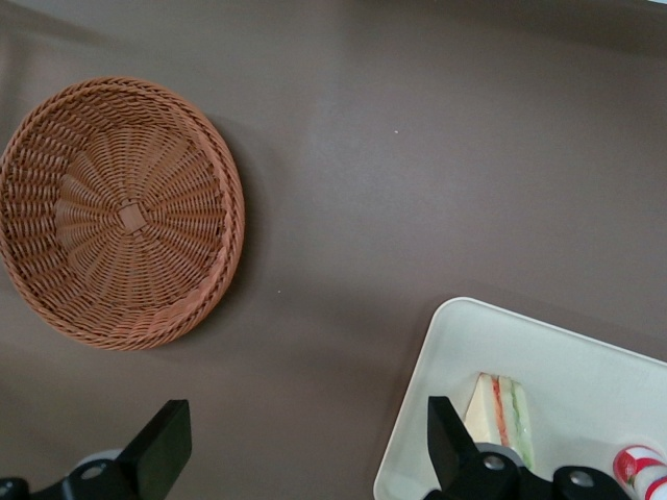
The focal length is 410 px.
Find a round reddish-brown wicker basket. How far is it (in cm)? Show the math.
Position in the image: (121, 214)
Edges: (121, 78), (121, 349)
Apparent size = 349 - 78 = 271 px
Real size ≈ 29.0 cm
Distance = focal length * real size / apparent size = 410 * 29.0 / 271 = 43.9 cm
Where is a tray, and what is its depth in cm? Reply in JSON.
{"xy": [594, 393], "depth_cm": 42.7}
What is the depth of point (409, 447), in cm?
45.4
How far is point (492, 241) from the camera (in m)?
0.434
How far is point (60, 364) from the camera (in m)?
0.509
